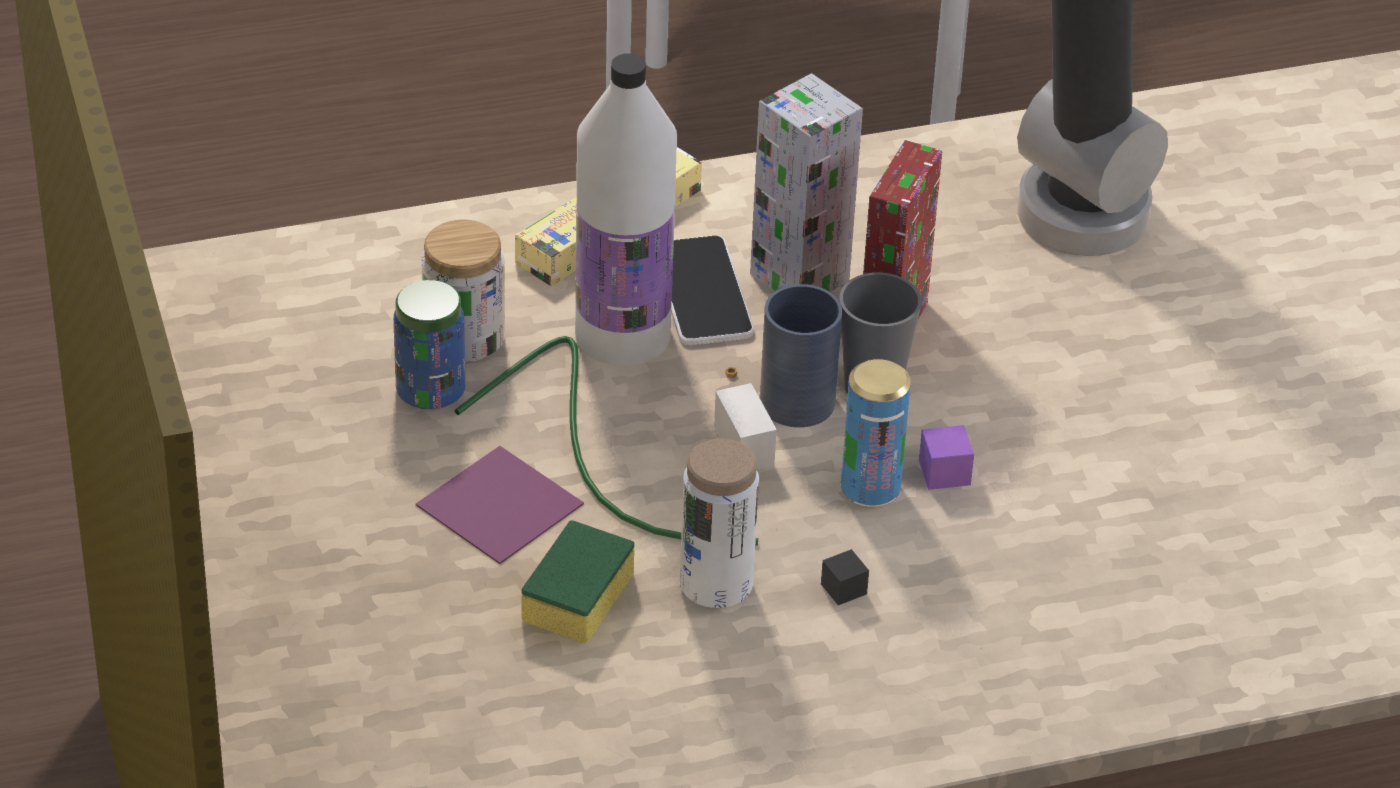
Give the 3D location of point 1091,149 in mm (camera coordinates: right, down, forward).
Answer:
(365, -228, 3311)

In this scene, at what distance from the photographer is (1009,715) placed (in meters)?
2.94

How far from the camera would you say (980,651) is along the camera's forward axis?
2994 millimetres

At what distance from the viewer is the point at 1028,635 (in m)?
3.01

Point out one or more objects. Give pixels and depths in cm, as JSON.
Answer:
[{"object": "sponge", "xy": [578, 581], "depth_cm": 298.6}, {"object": "cup", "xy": [878, 320], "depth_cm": 321.7}]

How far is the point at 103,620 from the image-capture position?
3436mm

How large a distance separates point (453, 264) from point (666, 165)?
215mm

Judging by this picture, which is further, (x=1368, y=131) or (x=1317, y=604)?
(x=1368, y=131)

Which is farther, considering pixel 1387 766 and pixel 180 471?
pixel 1387 766

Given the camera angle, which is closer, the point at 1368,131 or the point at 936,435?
the point at 936,435

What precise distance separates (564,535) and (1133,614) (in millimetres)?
490

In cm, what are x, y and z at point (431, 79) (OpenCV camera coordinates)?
(-34.4, -40.3, 455.0)

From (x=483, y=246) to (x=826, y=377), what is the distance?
0.33 m

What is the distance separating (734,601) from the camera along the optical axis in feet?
9.89

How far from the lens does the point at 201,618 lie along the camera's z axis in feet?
8.21

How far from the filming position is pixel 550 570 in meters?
2.99

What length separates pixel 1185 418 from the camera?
3217mm

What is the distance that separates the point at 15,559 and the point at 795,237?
1.10 metres
